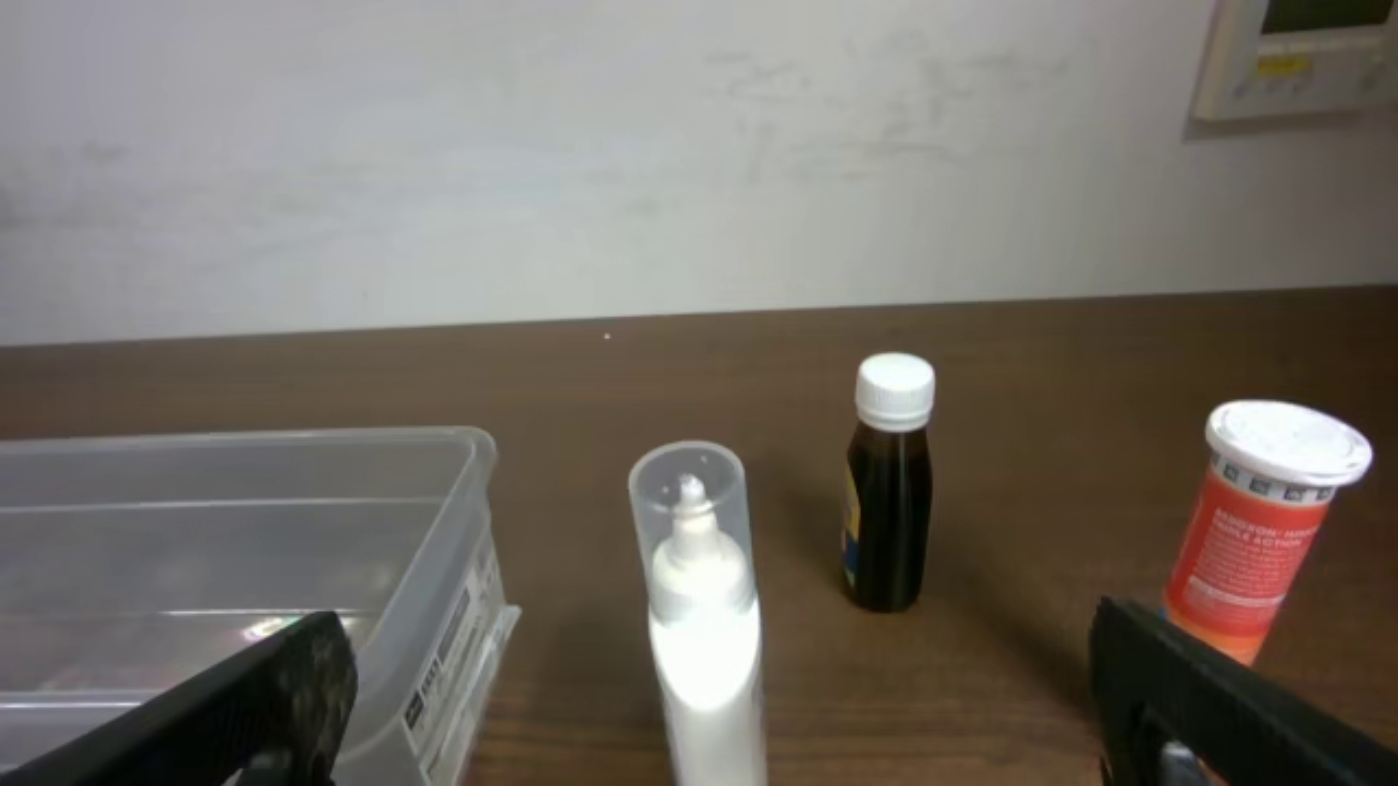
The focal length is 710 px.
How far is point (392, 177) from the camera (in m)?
0.593
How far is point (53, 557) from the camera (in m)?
0.333
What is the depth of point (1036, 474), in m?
0.397
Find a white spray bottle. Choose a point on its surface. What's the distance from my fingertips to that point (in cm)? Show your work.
Where the fingertips would meet: at (691, 650), depth ≈ 9.5 cm
White spray bottle: at (726, 745), depth ≈ 19.6 cm
Ahead = object depth − fingertip depth = 19.6 − 9.5 = 10.1 cm
Right of the fingertips ≈ 1.0 cm
Down from the fingertips ≈ 6.4 cm
Distance = √(ahead² + right² + down²) = √(10.1² + 1.0² + 6.4²) = 12.0 cm
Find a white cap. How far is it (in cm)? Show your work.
Pixel: (896, 385)
Opposite edges: (895, 354), (895, 431)
Apparent size = 431 − 354 = 77 px
Actual size ≈ 3.2 cm
Depth = focal length × actual size ÷ apparent size = 710 × 3.2 ÷ 77 = 29.5 cm
